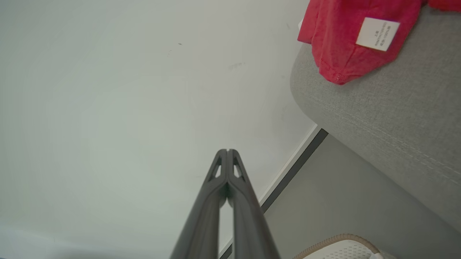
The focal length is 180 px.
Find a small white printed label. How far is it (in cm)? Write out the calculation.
Position in the image: (378, 30)
Edges: (360, 29), (393, 37)
Apparent size = sqrt((393 - 360)**2 + (37 - 29)**2) = 34 px
Actual size ~ 3.1 cm
Depth = focal length * actual size / apparent size = 180 * 3.1 / 34 = 16.4 cm
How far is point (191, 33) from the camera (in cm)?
48.1
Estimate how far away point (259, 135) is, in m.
0.643
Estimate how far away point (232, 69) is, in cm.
53.2
